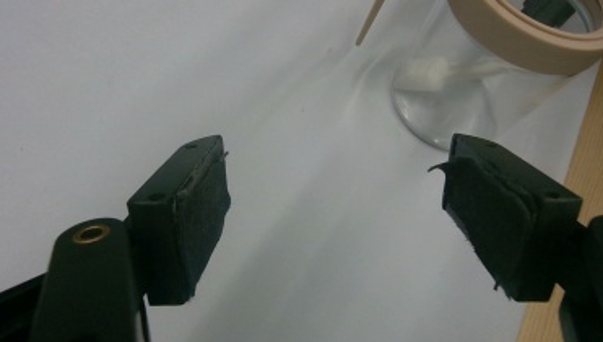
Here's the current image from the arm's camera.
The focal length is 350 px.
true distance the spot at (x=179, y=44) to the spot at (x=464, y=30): 166 mm
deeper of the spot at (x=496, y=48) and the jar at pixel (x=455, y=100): The jar at pixel (x=455, y=100)
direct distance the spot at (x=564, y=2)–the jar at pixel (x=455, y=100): 67 mm
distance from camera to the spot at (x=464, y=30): 147 mm
